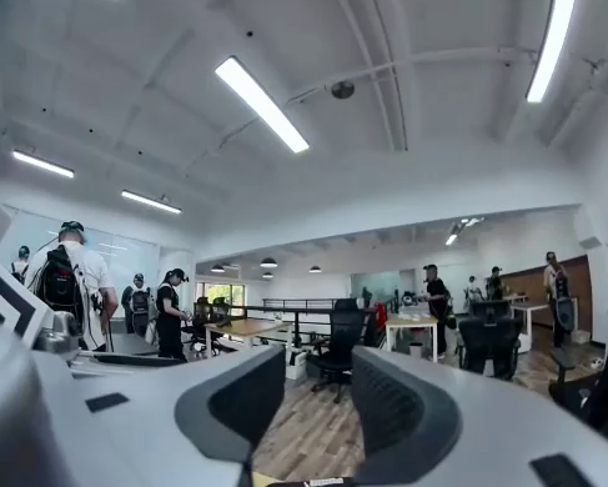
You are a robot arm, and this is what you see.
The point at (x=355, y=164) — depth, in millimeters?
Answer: Approx. 3053 mm
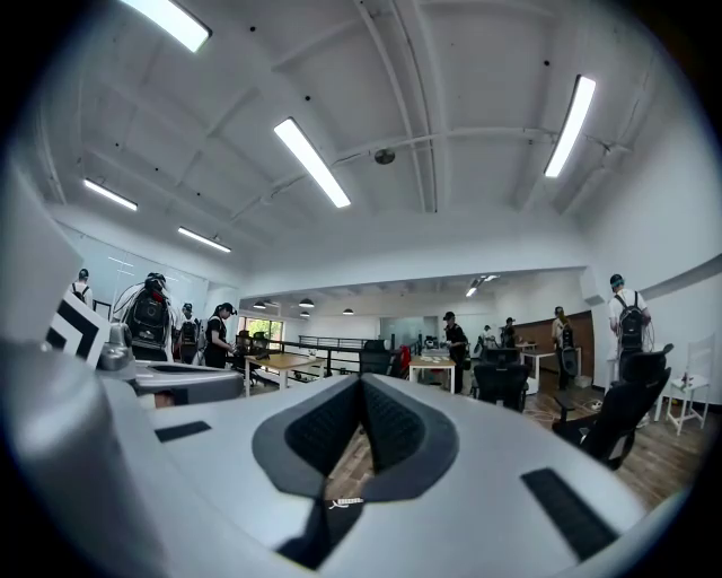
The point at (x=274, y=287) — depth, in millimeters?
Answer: Approx. 3870 mm
